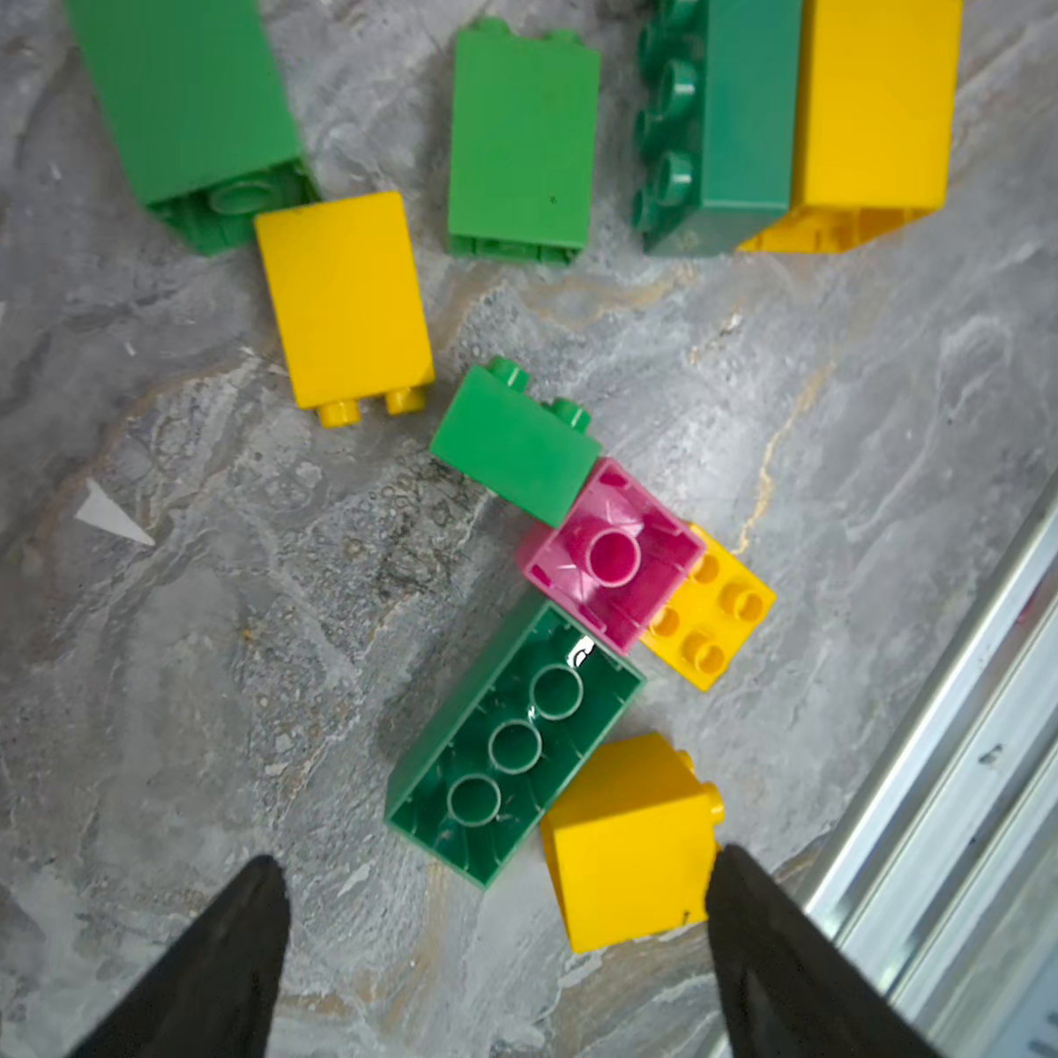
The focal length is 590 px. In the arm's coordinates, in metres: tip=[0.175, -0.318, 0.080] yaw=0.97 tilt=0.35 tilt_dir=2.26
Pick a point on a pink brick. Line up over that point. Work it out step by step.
Pink brick: at (622, 553)
Where the gripper would land: (466, 732)
Gap right in the image ≈ 0.037 m
Gap up in the image ≈ 0.042 m
Image right, in the arm's axes = (cos(yaw), sin(yaw)) = (cos(0.97), sin(0.97)) = (0.565, 0.825)
Image up, in the arm's axes = (-sin(yaw), cos(yaw)) = (-0.825, 0.565)
Move = gap right × image right + gap up × image up = 0.037 × (0.565, 0.825) + 0.042 × (-0.825, 0.565) = (-0.014, 0.054) m
Goal = tip + move = (0.175, -0.318) + (-0.014, 0.054) = (0.161, -0.264) m
Distance to move = √((-0.014)² + 0.054²) = 0.056 m
Lined up already (within 0.02 m)? 0.056 ≥ 0.02, so no
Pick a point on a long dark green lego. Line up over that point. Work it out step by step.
Long dark green lego: at (181, 60)
Where the gripper would land: (466, 732)
Gap right in the image ≈ -0.051 m
Gap up in the image ≈ 0.129 m
Image right, in the arm's axes = (cos(yaw), sin(yaw)) = (cos(0.97), sin(0.97)) = (0.565, 0.825)
Image up, in the arm's axes = (-sin(yaw), cos(yaw)) = (-0.825, 0.565)
Move = gap right × image right + gap up × image up = -0.051 × (0.565, 0.825) + 0.129 × (-0.825, 0.565) = (-0.135, 0.031) m
Goal = tip + move = (0.175, -0.318) + (-0.135, 0.031) = (0.040, -0.287) m
Distance to move = √((-0.135)² + 0.031²) = 0.139 m
Lined up already (within 0.02 m)? 0.139 ≥ 0.02, so no
